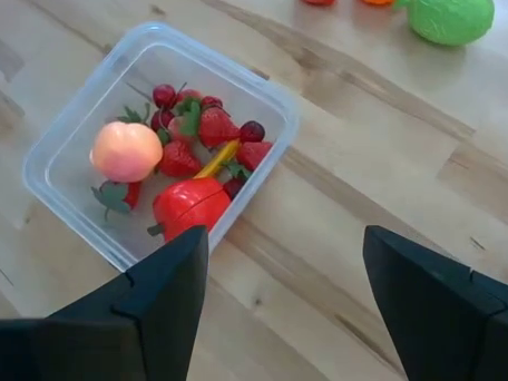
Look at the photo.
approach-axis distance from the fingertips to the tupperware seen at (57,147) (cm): 18.8
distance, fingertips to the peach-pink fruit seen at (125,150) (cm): 20.8
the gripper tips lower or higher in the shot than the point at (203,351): higher
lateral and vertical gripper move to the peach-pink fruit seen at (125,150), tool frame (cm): 11.5 left, 2.1 down
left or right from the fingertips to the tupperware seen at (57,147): left
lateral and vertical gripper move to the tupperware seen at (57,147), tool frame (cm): 17.7 left, 2.3 down
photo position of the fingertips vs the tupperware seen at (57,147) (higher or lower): lower
